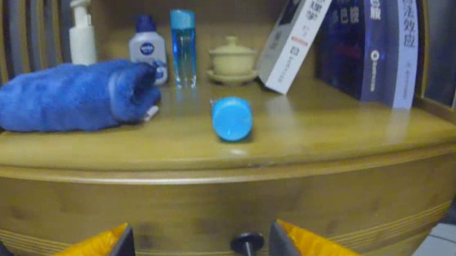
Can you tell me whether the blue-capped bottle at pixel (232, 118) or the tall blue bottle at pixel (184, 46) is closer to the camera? The blue-capped bottle, I think.
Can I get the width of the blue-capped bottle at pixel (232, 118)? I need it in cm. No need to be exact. About 3 cm across.
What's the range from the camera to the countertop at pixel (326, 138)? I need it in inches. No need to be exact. It's roughly 8 in from the lens.
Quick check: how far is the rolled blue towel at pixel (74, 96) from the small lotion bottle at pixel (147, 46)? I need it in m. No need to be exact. It comes to 0.23 m.
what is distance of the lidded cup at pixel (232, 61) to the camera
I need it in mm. 392 mm, roughly.
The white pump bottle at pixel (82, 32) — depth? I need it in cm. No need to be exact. It's about 37 cm away.
